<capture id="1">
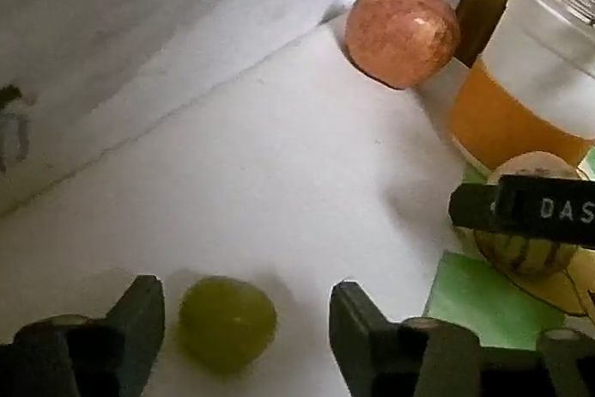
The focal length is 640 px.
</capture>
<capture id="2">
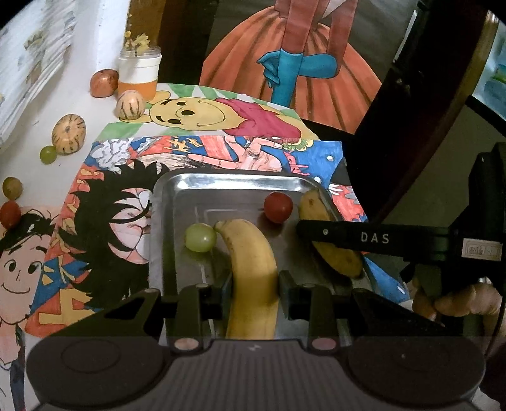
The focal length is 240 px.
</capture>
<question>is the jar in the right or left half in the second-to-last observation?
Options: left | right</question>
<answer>right</answer>
